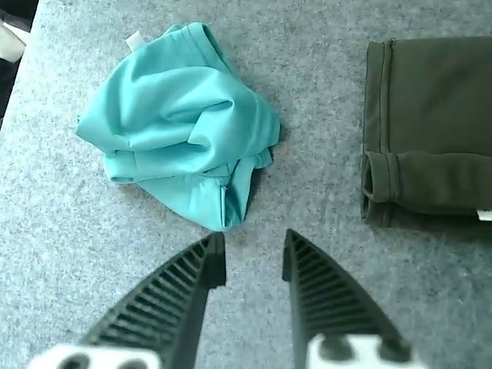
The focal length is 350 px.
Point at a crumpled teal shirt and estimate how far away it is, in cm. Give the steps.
Location: (180, 115)
Opposite edges: (123, 60), (246, 211)
Apparent size = sqrt((246 - 123)^2 + (211 - 60)^2) = 195 px
Real size: about 15.6 cm
Distance from the camera = focal length * real size / apparent size = 350 * 15.6 / 195 = 28.0 cm
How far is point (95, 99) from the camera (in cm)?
27.2
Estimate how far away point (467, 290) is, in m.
0.252
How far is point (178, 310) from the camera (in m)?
0.093
